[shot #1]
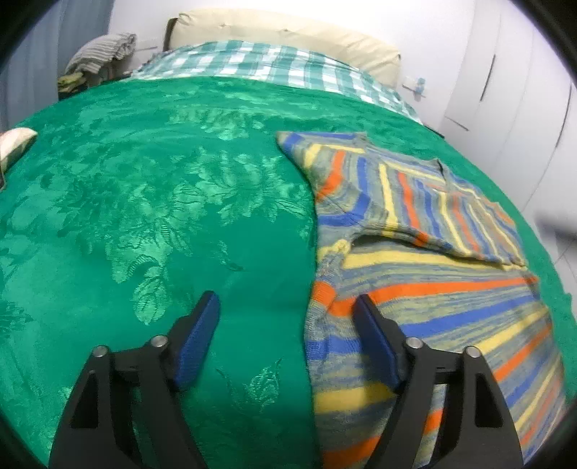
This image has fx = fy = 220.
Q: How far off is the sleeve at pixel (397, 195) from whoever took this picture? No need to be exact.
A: approx. 7 in
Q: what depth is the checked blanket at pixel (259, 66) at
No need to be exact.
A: approx. 35 in
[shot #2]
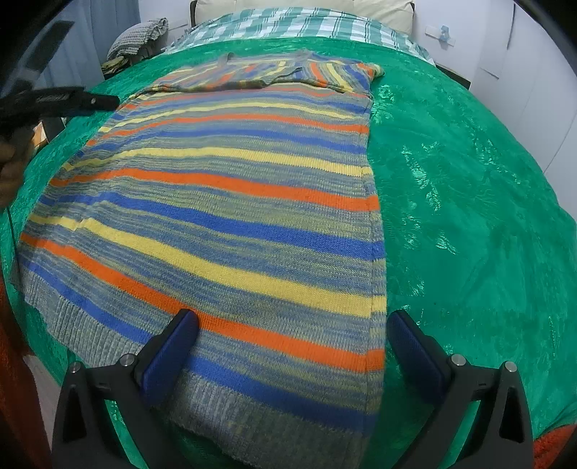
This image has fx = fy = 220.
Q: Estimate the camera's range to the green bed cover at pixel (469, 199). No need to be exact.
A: approx. 5 in
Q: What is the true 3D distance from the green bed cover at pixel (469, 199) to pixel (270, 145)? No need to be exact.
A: approx. 7 in
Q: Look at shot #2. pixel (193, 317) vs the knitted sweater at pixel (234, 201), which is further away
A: the knitted sweater at pixel (234, 201)
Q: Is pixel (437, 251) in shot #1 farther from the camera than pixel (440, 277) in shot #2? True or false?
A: true
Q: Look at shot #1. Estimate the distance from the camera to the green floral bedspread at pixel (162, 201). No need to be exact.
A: approx. 5 in
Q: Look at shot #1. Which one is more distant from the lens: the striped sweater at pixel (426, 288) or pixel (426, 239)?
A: pixel (426, 239)
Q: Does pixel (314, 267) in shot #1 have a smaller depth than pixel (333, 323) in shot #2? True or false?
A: false
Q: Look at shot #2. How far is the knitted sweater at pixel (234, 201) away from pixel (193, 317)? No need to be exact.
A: approx. 3 in
